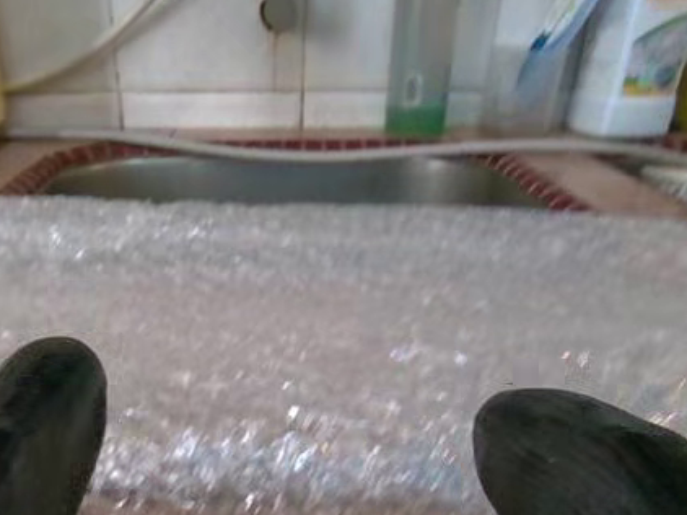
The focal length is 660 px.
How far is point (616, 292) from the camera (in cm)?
25.3
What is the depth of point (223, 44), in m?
0.664
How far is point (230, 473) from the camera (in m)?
0.186
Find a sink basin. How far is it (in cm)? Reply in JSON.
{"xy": [417, 180], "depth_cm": 61.9}
